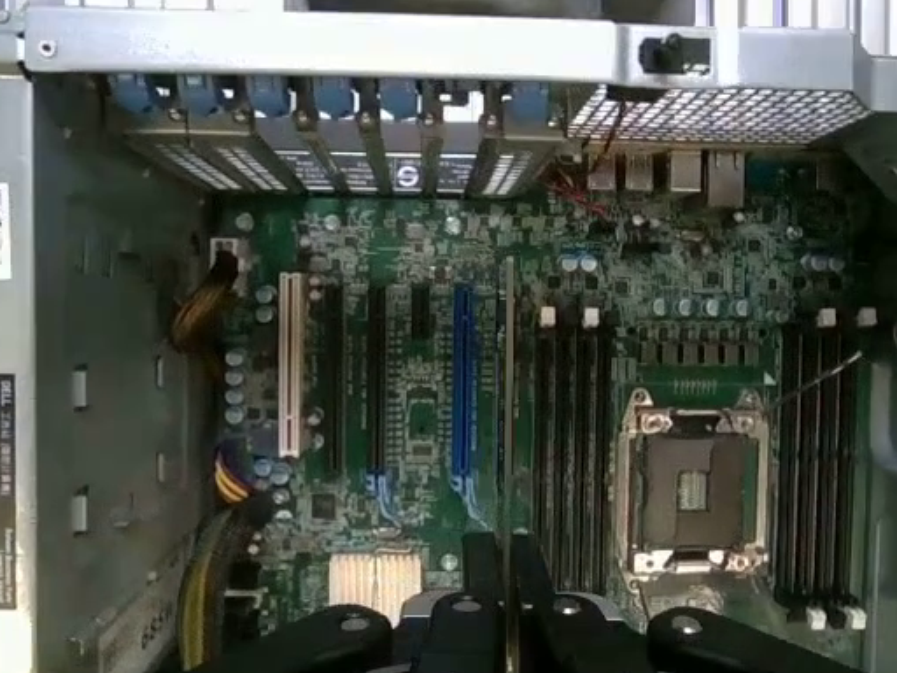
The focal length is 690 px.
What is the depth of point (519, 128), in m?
0.224
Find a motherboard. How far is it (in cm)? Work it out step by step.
Location: (557, 365)
Edges: (224, 402), (861, 407)
Apparent span = sqrt((861 - 224)^2 + (407 - 402)^2) = 637 px
Physical span: about 31.1 cm
Distance from the camera = focal length * physical span / apparent span = 690 * 31.1 / 637 = 33.7 cm
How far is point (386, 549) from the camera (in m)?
0.335
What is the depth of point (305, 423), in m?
0.330
